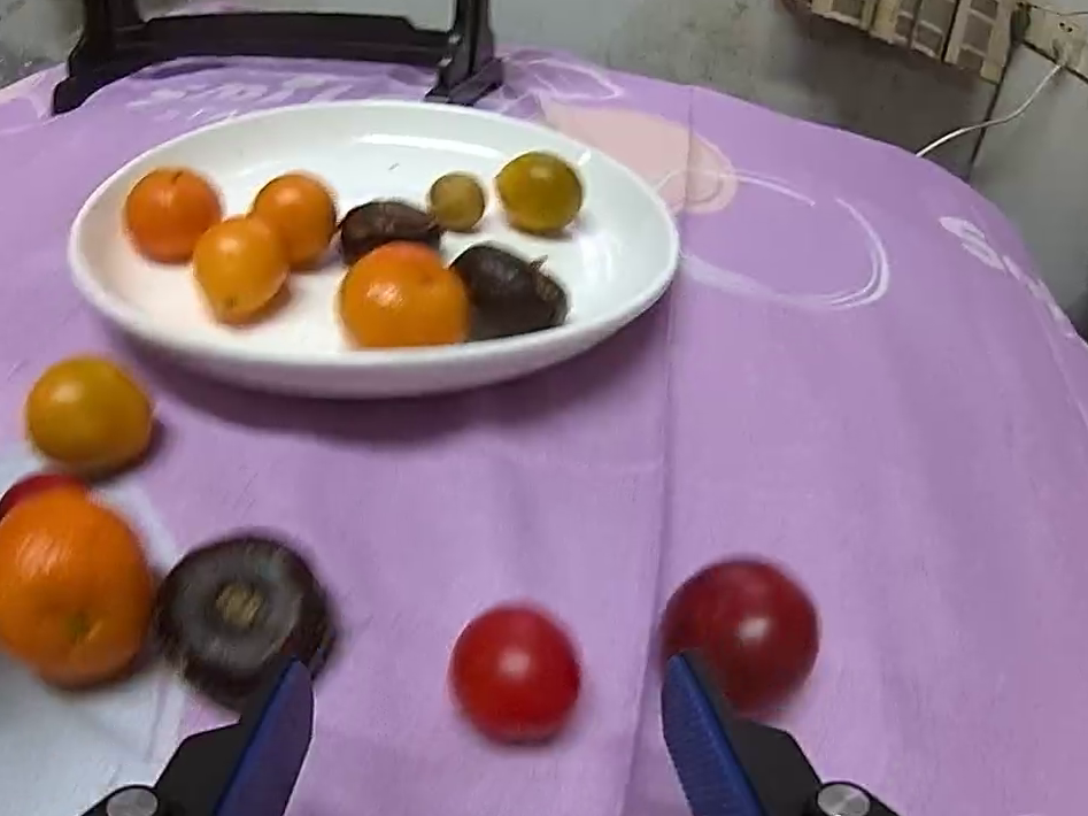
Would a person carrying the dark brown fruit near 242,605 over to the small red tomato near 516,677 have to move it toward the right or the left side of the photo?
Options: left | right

right

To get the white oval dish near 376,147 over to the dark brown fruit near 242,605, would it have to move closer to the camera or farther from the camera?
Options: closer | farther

closer

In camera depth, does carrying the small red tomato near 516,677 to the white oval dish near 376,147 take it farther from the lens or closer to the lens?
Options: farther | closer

farther

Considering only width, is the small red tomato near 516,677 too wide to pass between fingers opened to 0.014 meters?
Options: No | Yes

Yes

